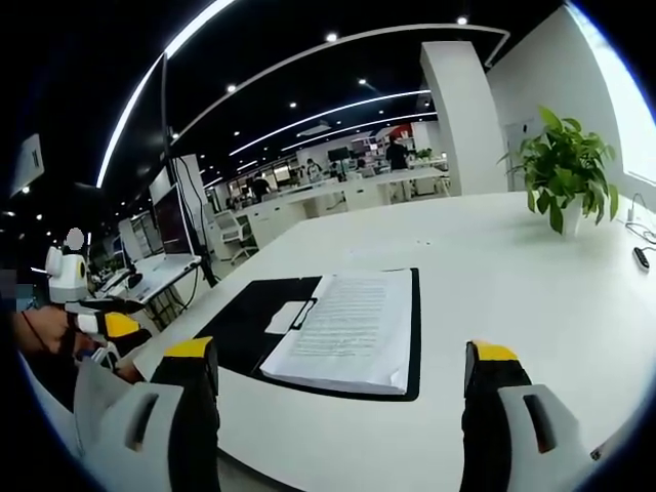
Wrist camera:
Operator: Which of the point at (356,259) and the black folder located at (252,313) is at the greater distance from the camera?
[A] the black folder located at (252,313)
[B] the point at (356,259)
Robot: [B] the point at (356,259)
Operator: how far is it the point at (369,382) to the black folder located at (252,313)
[A] 0.08 m
[B] 0.34 m
[C] 0.17 m
Robot: [B] 0.34 m
Operator: Please report the distance between the lens and the point at (369,382).
[A] 0.13 m
[B] 0.22 m
Robot: [B] 0.22 m
Operator: Check the photo: how much farther is the point at (239,216) than the point at (415,172)?
[A] 0.23 m
[B] 0.43 m
Robot: [B] 0.43 m
Operator: Estimate the distance between the camera and the point at (367,198).
[A] 2.44 m
[B] 4.06 m
[C] 1.47 m
[D] 0.88 m
Robot: [A] 2.44 m
Operator: Check whether the point at (252,85) lies at a greater depth than the point at (491,164).
[A] Yes
[B] No
Robot: [A] Yes
